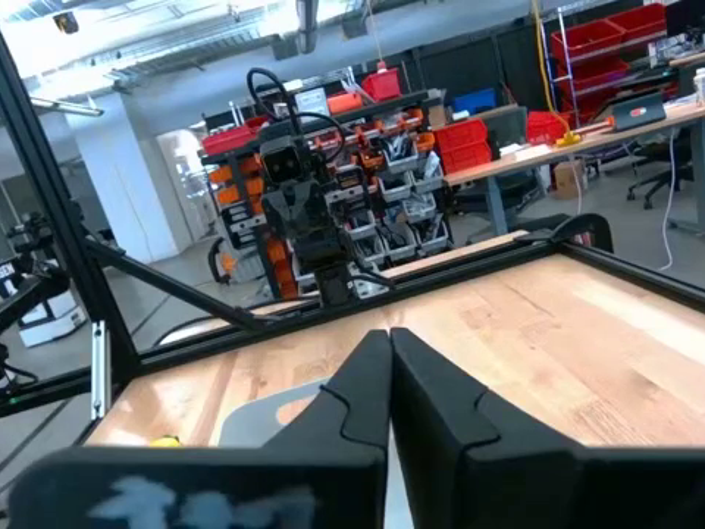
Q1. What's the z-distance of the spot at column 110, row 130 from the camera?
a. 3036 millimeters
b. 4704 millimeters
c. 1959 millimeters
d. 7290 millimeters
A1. b.

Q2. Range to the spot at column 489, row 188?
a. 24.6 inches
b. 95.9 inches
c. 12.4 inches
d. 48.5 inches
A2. b.

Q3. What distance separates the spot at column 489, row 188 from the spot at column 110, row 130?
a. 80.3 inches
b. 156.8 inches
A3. b.

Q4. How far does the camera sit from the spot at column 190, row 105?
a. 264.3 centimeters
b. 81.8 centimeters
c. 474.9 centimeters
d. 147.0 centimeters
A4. c.

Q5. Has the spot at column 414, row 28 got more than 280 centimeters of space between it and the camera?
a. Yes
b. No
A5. a.

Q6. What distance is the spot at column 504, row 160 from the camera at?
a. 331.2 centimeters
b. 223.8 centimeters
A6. b.

